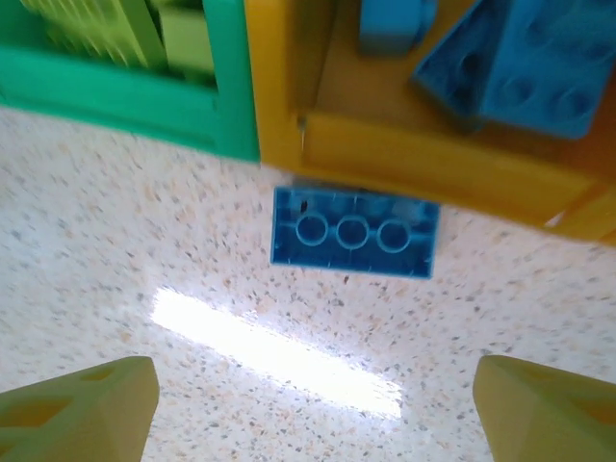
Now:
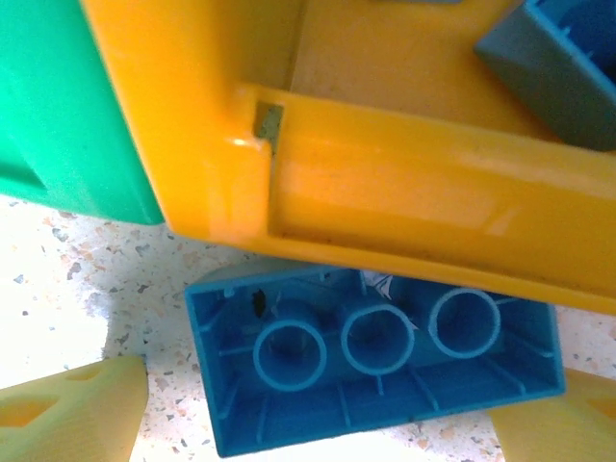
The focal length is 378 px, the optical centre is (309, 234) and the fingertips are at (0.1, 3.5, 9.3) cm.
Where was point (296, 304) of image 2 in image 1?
[318, 211]
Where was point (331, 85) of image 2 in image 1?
[336, 99]
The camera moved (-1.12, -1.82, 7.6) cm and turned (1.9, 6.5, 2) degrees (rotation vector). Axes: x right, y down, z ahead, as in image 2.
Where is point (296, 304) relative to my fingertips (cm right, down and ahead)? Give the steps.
Match in image 1: (318, 211)
Lens distortion: small
Corrected for the turn = (318, 211) rotated by (-1.9, -6.5, -2) degrees = (274, 224)
Shift in y = 224 - 304 = -80 px
Pixels from centre = 224 - 234 = -10 px
Depth = (focal length × move down - pixels from centre × move ahead) / shift = (378 × (-1.82) - (-10) × 7.6) / (-80) = (-687.96 - (-76)) / (-80) = -611.96 / (-80) = 7.6 cm
Right of the camera = (x - centre x) × depth / focal length = (296 - 309) × 7.6 / 378 = -0.3 cm
Down from the camera = (y - centre y) × depth / focal length = (304 - 234) × 7.6 / 378 = 1.4 cm
From the fingertips = (right, down, depth) - fingertips = (-0.3, 1.4, 7.6) - (0.1, 3.5, 9.3) = (-0.4, -2.1, -1.7) cm
Between the fingers? no
